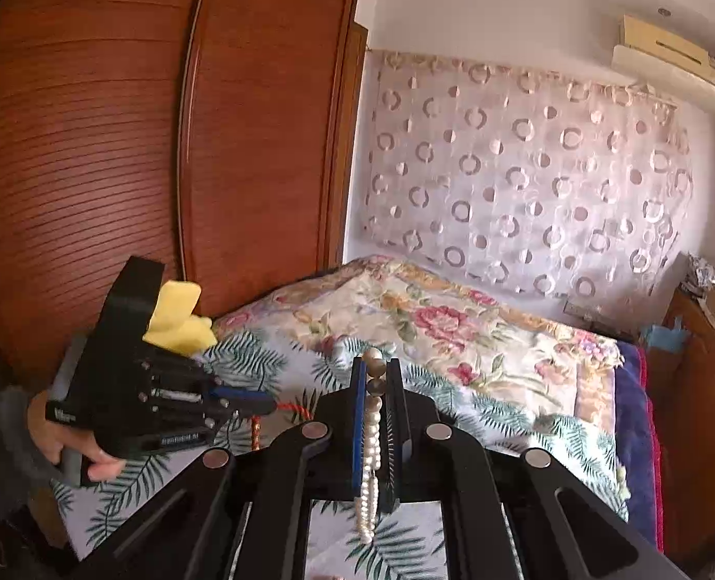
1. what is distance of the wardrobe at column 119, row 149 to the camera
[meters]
0.628 meters
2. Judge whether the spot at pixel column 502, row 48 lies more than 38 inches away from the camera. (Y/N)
Y
